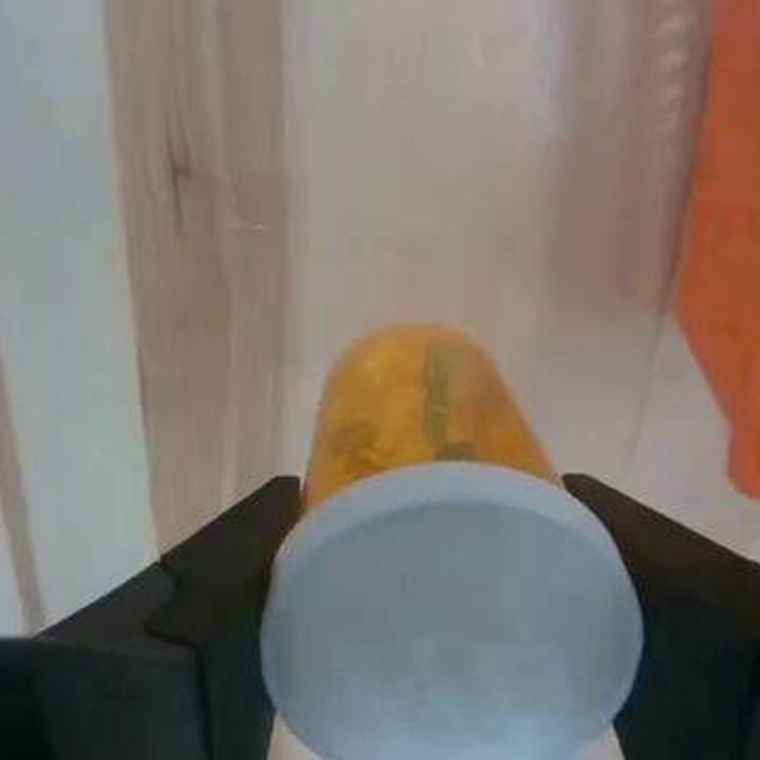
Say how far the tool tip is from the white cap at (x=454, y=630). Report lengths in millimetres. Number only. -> 38
